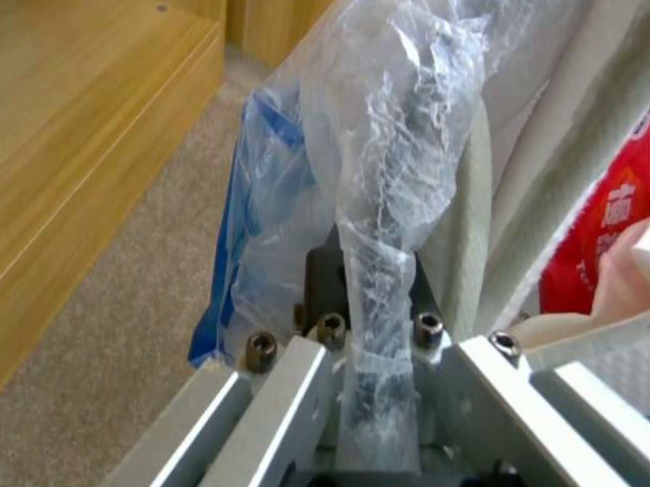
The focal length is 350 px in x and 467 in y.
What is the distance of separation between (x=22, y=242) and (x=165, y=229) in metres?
0.154

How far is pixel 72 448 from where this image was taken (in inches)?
12.42

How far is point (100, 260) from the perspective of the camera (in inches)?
15.65

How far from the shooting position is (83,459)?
315 millimetres

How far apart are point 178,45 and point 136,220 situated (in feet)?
0.603

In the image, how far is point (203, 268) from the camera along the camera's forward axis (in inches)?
17.03

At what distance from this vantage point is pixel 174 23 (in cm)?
47.8

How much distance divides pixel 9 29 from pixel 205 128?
9.11 inches

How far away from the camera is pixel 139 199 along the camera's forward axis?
0.446m

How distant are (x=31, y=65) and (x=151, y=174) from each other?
0.480 feet

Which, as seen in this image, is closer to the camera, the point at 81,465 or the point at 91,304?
the point at 81,465

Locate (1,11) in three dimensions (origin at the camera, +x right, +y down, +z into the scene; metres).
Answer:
(-0.378, -0.203, 0.403)

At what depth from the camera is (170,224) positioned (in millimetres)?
444

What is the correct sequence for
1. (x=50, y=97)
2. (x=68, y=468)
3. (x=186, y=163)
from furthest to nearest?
(x=186, y=163), (x=50, y=97), (x=68, y=468)

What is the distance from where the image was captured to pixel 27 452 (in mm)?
306

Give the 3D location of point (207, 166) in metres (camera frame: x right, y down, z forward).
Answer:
(-0.169, -0.083, 0.503)

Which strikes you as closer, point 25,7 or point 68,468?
point 68,468
